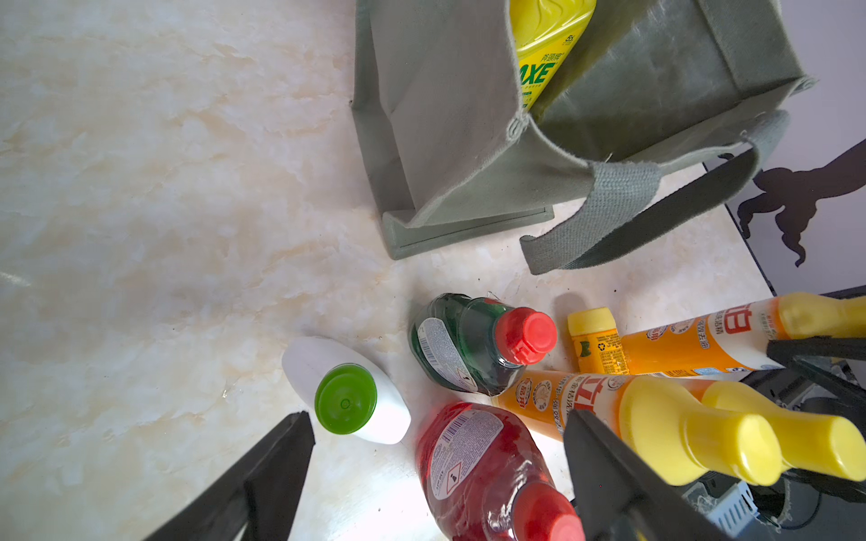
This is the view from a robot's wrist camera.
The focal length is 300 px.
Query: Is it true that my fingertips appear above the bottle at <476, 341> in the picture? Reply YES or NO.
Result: NO
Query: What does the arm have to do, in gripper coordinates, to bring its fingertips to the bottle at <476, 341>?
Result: right: 0.026 m, down: 0.044 m, forward: 0.090 m
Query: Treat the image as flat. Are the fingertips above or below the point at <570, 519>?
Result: above
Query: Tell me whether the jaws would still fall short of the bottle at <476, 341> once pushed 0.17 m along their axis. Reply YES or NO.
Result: NO
